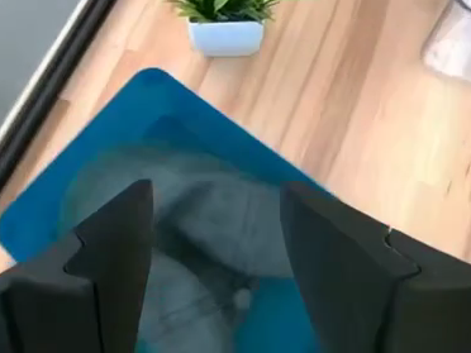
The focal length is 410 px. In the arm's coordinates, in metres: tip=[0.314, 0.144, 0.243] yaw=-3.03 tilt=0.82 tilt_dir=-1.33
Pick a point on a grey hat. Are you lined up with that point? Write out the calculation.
Grey hat: at (209, 219)
Spot straight below the gripper: (237, 287)
Offset right in the image ≈ -0.017 m
Offset up in the image ≈ 0.044 m
Image right, in the arm's axes = (cos(yaw), sin(yaw)) = (cos(-3.03), sin(-3.03)) = (-0.994, -0.111)
Image up, in the arm's axes = (-sin(yaw), cos(yaw)) = (0.111, -0.994)
Move = offset right × image right + offset up × image up = -0.017 × (-0.994, -0.111) + 0.044 × (0.111, -0.994) = (0.022, -0.042) m
Target = tip + move = (0.314, 0.144) + (0.022, -0.042) = (0.336, 0.102) m
Length of the move = √(0.022² + (-0.042)²) = 0.047 m
Lined up (within 0.02 m)? 0.047 ≥ 0.02, so no
